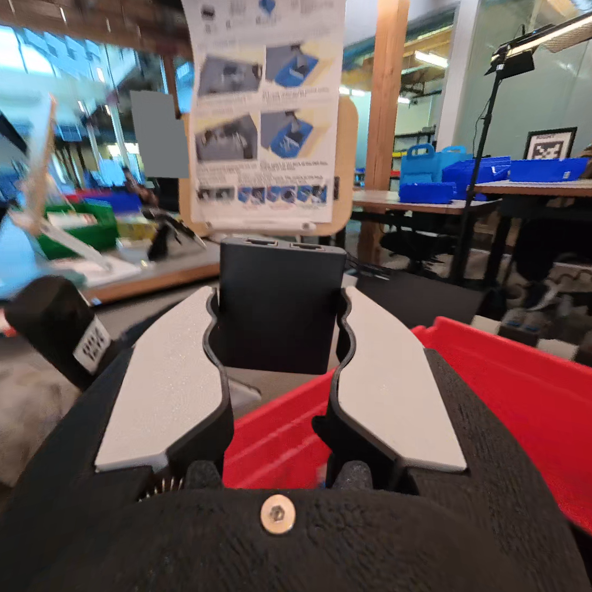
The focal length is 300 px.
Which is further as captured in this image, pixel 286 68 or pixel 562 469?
pixel 286 68

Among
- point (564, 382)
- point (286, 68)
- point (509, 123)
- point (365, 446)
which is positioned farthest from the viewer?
point (509, 123)

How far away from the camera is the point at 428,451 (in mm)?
64

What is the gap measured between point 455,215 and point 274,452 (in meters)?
1.849

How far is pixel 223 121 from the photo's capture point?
56.4 cm

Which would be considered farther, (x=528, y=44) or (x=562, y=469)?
(x=528, y=44)

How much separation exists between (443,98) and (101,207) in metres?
3.857

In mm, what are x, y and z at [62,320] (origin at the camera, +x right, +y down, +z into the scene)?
(-169, 18, 203)

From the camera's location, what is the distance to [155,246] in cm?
77.5

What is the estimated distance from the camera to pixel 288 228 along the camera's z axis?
1.790 ft

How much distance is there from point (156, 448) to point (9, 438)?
0.313 m

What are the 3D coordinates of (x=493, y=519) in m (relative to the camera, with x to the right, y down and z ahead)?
(0.035, 0.040, 0.053)

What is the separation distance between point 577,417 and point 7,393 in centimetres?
51.5

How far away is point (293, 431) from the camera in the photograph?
23.3 centimetres

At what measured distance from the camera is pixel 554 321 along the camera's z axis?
409 mm

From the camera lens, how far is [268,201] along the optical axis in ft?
1.844

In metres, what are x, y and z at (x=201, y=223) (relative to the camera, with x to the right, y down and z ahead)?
(-0.193, -0.144, 0.594)

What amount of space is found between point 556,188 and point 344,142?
1.215 meters

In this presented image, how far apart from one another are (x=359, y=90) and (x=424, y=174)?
338.7cm

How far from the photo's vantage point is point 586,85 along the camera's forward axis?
2760mm

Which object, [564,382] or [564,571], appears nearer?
[564,571]

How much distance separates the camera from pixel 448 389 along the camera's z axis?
0.079m

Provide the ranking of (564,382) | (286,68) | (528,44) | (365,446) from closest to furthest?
(365,446) → (564,382) → (286,68) → (528,44)
